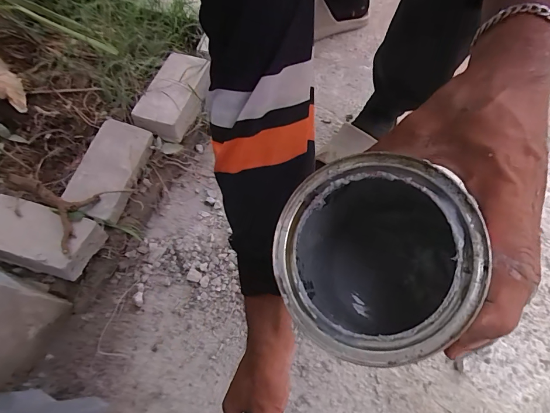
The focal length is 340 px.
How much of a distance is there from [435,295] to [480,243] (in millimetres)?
113

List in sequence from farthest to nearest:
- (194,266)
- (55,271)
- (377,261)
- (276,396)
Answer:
(194,266) > (55,271) > (276,396) > (377,261)

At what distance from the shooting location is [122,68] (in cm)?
68.2

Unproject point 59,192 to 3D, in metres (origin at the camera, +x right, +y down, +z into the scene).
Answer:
(-0.406, -0.027, 0.638)

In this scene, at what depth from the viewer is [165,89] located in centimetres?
65.8

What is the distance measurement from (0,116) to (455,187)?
31.40 inches

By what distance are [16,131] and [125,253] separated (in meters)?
0.324

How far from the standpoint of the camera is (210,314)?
0.564 meters

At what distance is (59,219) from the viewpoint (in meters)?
0.548

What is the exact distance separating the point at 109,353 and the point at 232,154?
0.445 metres

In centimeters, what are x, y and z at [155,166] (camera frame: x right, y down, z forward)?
(-23.2, -7.8, 65.6)

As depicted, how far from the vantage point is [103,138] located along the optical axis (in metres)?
0.604

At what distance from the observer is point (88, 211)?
56.4 cm

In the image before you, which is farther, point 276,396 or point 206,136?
point 206,136

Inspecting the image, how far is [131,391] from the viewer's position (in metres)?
0.524

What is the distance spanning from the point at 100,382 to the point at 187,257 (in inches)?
9.04

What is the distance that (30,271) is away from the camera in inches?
22.11

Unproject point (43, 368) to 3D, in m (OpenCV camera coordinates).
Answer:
(-0.355, 0.249, 0.520)

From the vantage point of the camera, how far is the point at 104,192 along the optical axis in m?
0.577

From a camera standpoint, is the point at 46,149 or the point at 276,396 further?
the point at 46,149

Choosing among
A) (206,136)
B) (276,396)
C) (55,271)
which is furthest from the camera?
(206,136)

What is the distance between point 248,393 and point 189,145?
488 mm
